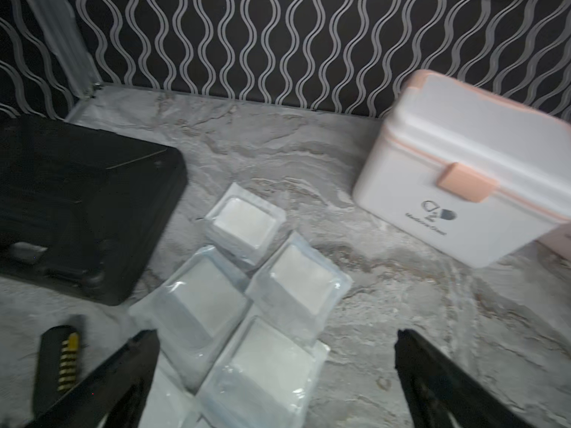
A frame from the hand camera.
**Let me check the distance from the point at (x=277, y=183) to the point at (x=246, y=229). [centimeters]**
I'd say 10.1 cm.

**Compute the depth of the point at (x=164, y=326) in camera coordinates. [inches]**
It's about 10.5 in away.

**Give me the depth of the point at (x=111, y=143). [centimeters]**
Maybe 32.8 cm.

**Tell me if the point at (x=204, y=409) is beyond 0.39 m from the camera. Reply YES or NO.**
NO

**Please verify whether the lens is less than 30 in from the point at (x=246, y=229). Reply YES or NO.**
YES

